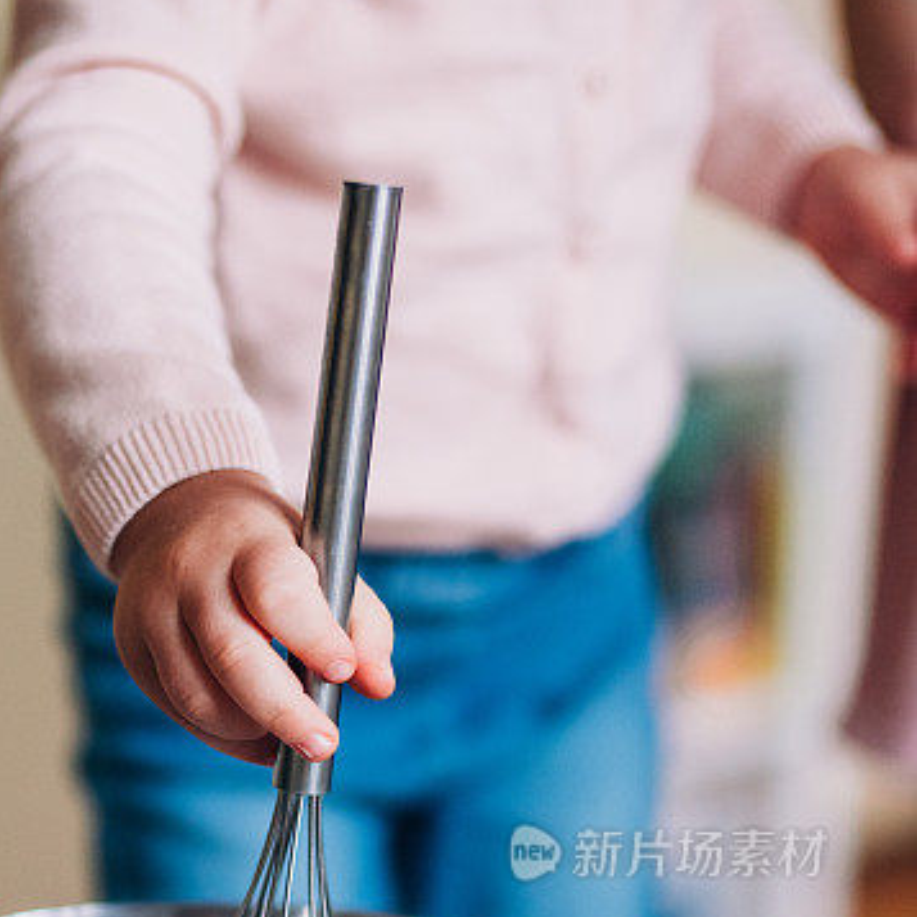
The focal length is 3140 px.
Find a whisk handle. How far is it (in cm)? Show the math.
Pixel: (342, 430)
Opposite edges: (306, 794), (373, 183)
Size in pixels = √((373 − 306)² + (794 − 183)²) = 615 px
Actual size ≈ 13.5 cm
Distance from the camera = focal length × actual size ÷ size in pixels = 3140 × 13.5 ÷ 615 = 68.9 cm
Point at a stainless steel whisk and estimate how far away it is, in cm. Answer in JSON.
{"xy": [288, 823], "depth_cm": 72.7}
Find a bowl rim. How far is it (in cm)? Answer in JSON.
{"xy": [227, 910], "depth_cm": 78.1}
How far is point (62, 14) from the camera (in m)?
0.808
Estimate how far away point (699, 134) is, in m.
0.936
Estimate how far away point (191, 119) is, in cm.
81.1
